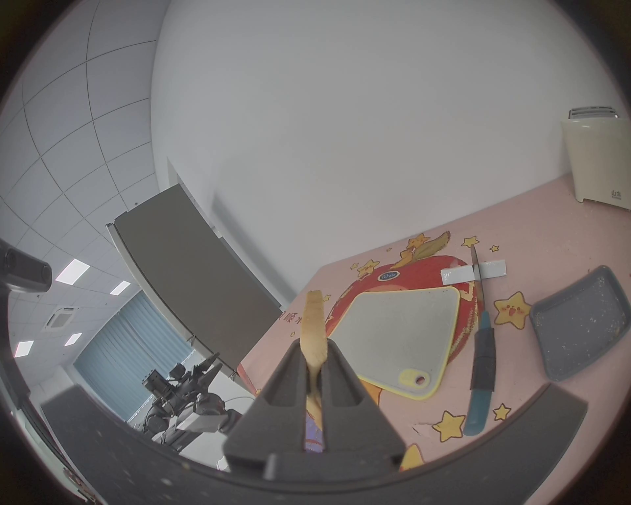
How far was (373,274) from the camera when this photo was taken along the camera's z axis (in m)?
0.489

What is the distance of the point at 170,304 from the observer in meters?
0.702

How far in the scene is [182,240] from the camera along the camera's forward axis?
2.667 ft

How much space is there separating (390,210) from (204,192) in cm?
134.2

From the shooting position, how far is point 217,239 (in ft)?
3.061

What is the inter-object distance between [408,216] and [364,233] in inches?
6.87

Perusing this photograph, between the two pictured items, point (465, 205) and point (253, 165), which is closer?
point (465, 205)

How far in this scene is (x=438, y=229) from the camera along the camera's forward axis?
16.73 inches

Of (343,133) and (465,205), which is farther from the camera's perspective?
(343,133)

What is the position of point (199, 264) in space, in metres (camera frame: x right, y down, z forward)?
(-0.646, 0.065, 0.843)

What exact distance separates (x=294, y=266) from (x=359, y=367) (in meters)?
0.803

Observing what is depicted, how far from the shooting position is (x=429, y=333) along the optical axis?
0.220m

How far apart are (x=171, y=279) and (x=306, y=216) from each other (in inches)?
30.95

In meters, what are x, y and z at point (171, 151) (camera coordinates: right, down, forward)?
(-1.298, -0.918, 1.115)

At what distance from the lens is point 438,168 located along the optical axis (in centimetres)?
35.5

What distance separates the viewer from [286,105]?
463 millimetres

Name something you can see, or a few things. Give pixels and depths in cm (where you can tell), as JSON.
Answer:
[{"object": "grey square plate", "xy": [579, 324]}, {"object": "knife", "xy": [482, 354]}, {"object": "bread", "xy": [314, 335], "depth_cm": 7.4}]

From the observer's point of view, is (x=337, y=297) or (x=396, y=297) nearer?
(x=396, y=297)
